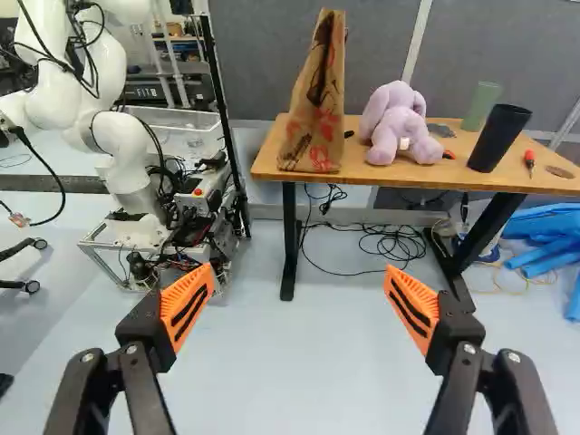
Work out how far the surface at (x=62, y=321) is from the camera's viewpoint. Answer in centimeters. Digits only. 99.3
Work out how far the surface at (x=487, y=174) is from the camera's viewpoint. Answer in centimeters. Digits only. 61.8
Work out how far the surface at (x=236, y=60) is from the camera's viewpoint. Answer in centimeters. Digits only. 95.0
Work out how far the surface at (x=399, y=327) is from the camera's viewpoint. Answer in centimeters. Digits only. 95.9
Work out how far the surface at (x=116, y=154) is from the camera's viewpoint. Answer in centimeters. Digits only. 62.5
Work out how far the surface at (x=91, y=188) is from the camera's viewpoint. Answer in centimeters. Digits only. 183.5
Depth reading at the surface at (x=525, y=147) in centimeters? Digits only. 76.4
